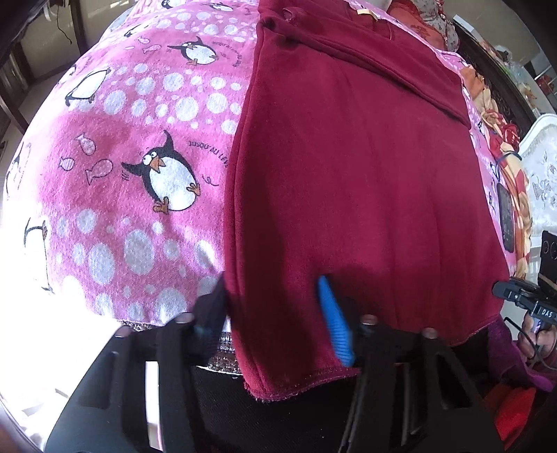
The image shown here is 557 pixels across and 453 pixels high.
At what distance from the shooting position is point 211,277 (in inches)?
4.37

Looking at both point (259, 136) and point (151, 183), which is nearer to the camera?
point (151, 183)

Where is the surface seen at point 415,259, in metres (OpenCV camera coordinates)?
(0.113, 0.025, 0.146)

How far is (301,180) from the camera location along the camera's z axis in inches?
5.45

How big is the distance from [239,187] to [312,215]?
1.94 inches

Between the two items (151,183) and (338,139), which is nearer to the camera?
(151,183)

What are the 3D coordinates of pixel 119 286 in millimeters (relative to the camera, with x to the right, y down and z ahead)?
(-85, 32, 91)

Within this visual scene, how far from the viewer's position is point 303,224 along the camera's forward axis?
13.2 cm

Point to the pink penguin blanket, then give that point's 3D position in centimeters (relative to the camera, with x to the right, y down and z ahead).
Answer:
[115, 167], at (-10.0, -3.8, 10.3)

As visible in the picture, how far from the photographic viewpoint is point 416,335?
0.066m

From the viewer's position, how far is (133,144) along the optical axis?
4.44 inches

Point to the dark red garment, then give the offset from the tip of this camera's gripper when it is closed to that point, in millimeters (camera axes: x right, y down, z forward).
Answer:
(348, 174), offset (54, -75, 20)

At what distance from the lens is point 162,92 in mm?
126

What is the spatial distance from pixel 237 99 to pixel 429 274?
0.701 feet

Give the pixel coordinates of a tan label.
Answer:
(366,12)

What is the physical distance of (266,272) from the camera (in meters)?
0.115

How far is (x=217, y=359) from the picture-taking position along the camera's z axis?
10.3cm

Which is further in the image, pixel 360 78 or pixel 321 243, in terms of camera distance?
pixel 360 78

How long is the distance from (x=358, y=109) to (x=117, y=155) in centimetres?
20.5

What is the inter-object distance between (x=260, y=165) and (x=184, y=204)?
0.052 m
